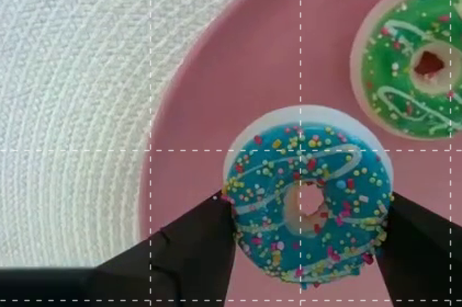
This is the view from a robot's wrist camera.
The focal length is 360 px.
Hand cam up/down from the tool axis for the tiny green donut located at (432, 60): Up.
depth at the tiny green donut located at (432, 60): 11.5 centimetres.
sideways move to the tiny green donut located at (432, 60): 4.1 centimetres right.
